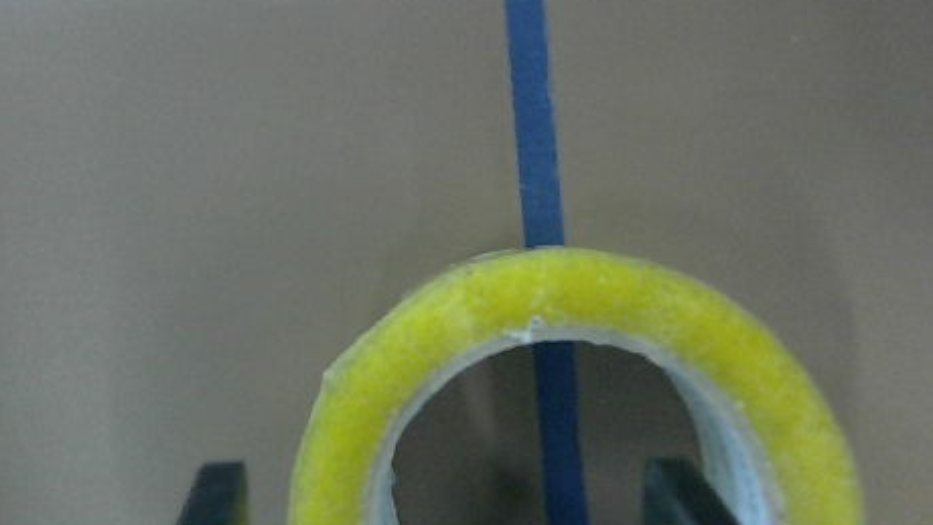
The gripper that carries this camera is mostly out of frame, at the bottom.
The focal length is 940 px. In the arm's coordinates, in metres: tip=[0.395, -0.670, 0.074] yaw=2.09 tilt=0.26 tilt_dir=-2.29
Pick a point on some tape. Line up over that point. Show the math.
Tape: pixel (777, 459)
Going straight down, the gripper lands at: (450, 440)
Gap right in the image ≈ 0.063 m
Gap up in the image ≈ 0.003 m
Image right, in the arm's axes = (cos(yaw), sin(yaw)) = (cos(2.09), sin(2.09)) = (-0.496, 0.868)
Image up, in the arm's axes = (-sin(yaw), cos(yaw)) = (-0.868, -0.496)
Move = gap right × image right + gap up × image up = 0.063 × (-0.496, 0.868) + 0.003 × (-0.868, -0.496) = (-0.034, 0.053) m
Goal = tip + move = (0.395, -0.670) + (-0.034, 0.053) = (0.361, -0.617) m
Distance to move = √((-0.034)² + 0.053²) = 0.063 m
Lined up already (within 0.02 m)? 0.063 ≥ 0.02, so no
